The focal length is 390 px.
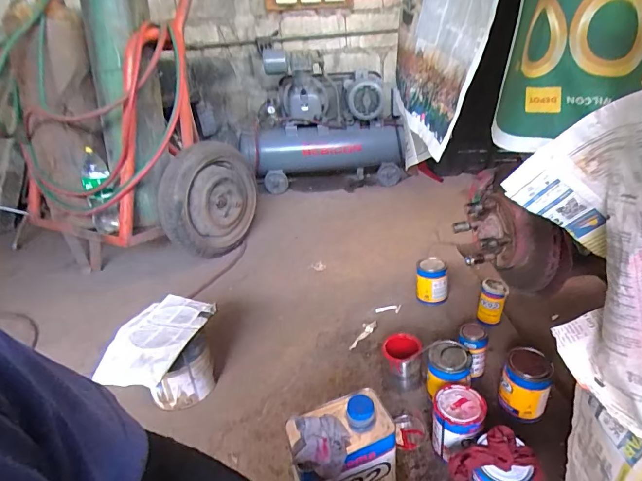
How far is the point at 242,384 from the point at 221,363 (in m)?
0.131

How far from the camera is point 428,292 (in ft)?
4.270

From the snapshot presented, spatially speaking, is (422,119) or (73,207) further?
(73,207)

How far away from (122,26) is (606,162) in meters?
1.693

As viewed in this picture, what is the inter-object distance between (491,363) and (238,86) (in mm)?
2393

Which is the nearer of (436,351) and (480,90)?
(480,90)

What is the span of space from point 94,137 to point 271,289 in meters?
0.904

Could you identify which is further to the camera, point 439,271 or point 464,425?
point 439,271

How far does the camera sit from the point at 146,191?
66.98 inches

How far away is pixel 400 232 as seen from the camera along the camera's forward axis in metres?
1.859

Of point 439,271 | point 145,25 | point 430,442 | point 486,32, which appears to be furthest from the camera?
point 145,25

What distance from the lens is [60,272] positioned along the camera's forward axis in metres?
1.835

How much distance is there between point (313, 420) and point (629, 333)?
45.9cm

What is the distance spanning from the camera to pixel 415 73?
2.017ft

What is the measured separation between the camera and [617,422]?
1.049ft

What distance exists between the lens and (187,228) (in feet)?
5.407

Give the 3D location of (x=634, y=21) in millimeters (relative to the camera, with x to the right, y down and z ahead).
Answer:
(218, -153, 251)

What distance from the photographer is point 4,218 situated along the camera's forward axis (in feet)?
7.069

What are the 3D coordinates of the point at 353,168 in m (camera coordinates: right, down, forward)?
(0.226, -0.484, 2.621)

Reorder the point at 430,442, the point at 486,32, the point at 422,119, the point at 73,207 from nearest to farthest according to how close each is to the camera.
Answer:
the point at 486,32
the point at 422,119
the point at 430,442
the point at 73,207

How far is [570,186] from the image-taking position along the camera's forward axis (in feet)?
1.101

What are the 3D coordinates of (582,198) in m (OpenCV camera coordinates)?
(0.242, -0.038, 0.339)

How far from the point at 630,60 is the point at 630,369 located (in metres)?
0.239
